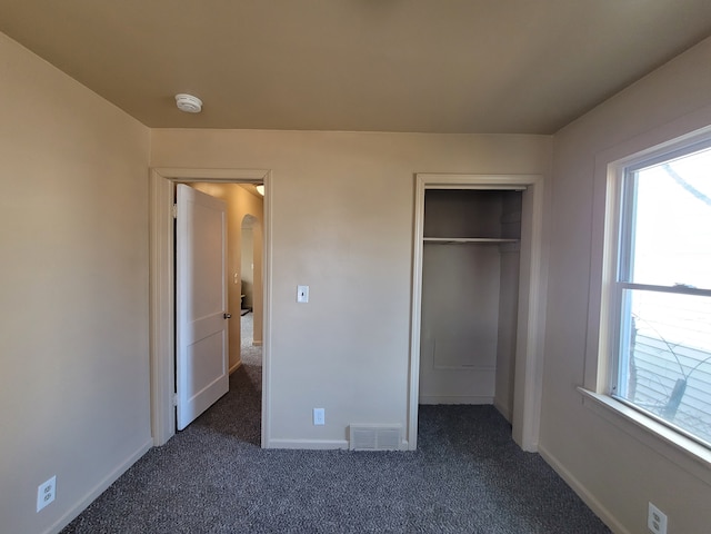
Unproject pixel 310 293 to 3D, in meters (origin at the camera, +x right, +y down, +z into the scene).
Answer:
(-0.33, 0.19, 2.12)

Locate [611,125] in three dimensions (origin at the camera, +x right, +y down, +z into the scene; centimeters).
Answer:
(143, -79, 161)

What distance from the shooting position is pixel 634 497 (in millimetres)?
1419

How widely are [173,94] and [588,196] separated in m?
2.53

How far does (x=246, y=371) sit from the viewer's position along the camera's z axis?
3.66m

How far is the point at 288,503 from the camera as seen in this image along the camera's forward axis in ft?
5.49

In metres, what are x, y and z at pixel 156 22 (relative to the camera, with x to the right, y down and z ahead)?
(-0.79, -0.96, 1.13)

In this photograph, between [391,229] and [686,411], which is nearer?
[686,411]

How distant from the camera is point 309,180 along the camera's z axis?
209 centimetres

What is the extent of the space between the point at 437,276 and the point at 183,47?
8.16 ft

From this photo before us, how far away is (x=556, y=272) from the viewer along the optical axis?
2.01 m

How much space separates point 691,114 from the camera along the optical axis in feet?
4.00

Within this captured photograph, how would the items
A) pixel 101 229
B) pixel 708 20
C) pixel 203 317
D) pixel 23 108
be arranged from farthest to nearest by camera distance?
pixel 203 317 > pixel 101 229 > pixel 23 108 > pixel 708 20

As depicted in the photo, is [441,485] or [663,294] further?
[441,485]

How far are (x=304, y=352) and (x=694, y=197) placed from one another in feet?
7.48

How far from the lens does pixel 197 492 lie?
5.71 ft

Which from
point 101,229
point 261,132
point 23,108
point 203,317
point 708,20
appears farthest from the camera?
point 203,317

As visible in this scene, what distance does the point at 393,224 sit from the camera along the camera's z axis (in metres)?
2.11

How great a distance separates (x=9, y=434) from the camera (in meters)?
1.25

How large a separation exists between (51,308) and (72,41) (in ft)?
4.02

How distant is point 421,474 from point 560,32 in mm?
2474

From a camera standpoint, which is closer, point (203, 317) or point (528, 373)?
point (528, 373)

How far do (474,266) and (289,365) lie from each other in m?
1.97
